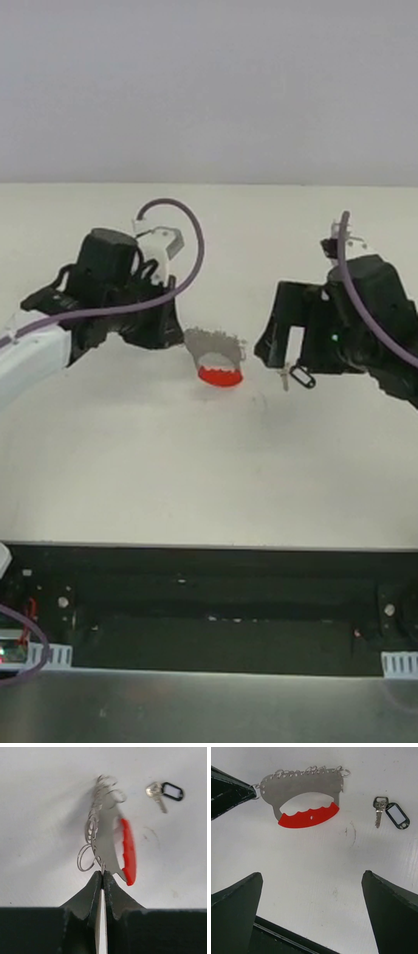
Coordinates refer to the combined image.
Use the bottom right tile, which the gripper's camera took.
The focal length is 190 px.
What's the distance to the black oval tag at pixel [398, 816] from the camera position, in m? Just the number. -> 0.303
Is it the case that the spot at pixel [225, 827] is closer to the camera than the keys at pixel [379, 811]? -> nope
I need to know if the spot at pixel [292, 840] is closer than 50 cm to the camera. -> yep
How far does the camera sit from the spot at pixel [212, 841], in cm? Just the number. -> 47.6
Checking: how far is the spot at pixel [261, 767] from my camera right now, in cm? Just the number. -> 40.2
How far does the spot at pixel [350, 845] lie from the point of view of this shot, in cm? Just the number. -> 33.8
